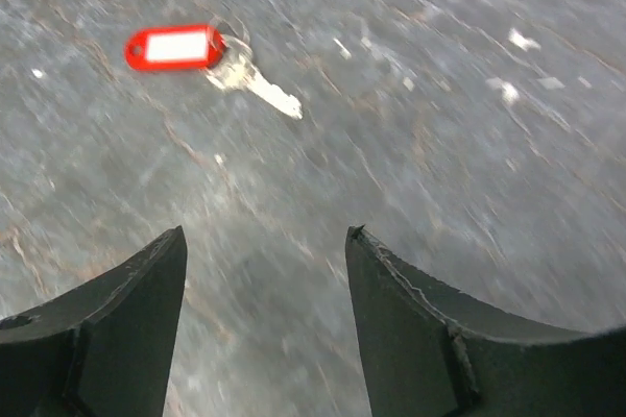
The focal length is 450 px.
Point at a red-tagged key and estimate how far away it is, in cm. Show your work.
Location: (176, 48)
Endpoints: (124, 50), (224, 45)
Span in pixels = √((224 − 124)² + (50 − 45)²) = 100 px
Real span ≈ 5.0 cm
Depth = focal length × real span / span in pixels = 450 × 5.0 / 100 = 22.5 cm
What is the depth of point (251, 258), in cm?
19.3
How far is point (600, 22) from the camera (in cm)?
19.1
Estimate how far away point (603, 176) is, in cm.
18.0
